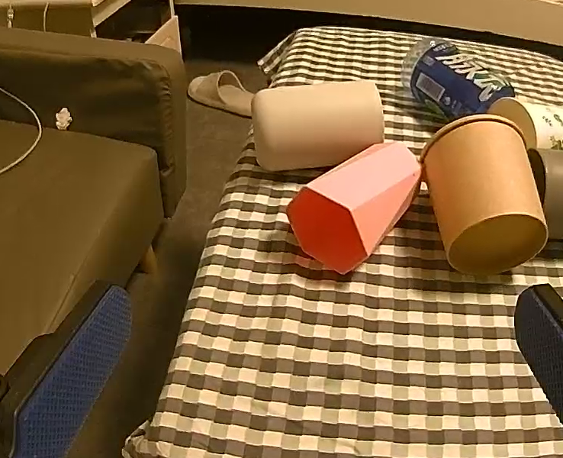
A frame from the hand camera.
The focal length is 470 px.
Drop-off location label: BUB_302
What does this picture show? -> It shows a gripper's view of assorted cups and containers on a checkered cloth beside a dark sofa.
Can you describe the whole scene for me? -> A table or similar surface with a checkered cloth holds several containers lying on their sides or standing, including a pink six-sided one, a tan tub and a plastic bottle with a blue label. To the left is a dark sofa with a white cable on it, and a slipper lies on the floor between the two. Two blue gripper fingers reach in from the lower corners.
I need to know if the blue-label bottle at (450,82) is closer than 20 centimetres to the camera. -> no
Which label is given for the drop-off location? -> BUB_302
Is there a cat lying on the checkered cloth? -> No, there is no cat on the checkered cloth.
